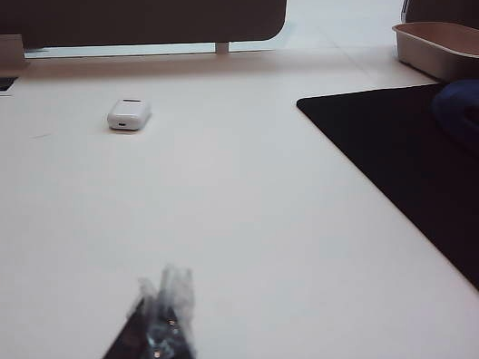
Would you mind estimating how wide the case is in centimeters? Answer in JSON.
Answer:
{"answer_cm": 5.3}
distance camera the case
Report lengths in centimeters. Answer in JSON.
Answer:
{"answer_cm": 47.2}
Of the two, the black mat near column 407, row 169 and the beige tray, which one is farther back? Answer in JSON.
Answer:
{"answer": "beige tray"}
